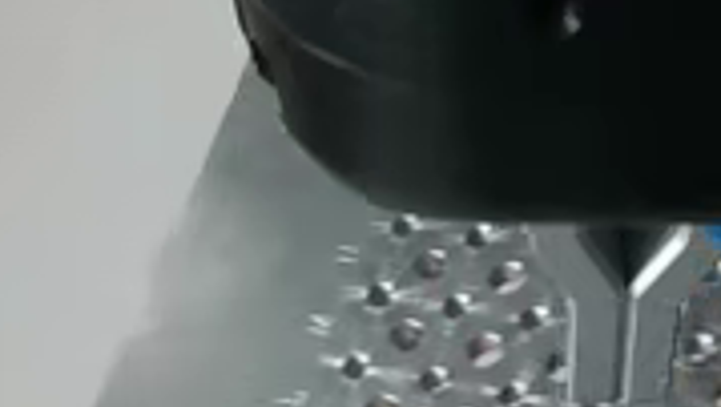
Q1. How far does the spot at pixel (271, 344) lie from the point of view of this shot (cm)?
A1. About 30.4cm.

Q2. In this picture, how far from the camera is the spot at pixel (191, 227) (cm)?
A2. About 33.0cm.

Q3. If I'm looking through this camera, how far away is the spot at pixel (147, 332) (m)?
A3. Roughly 0.316m from the viewpoint.

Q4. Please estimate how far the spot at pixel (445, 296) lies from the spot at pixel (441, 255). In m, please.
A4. It comes to 0.012m.

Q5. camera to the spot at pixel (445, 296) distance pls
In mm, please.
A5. Maybe 298mm.

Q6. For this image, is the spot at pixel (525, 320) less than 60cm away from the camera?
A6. yes

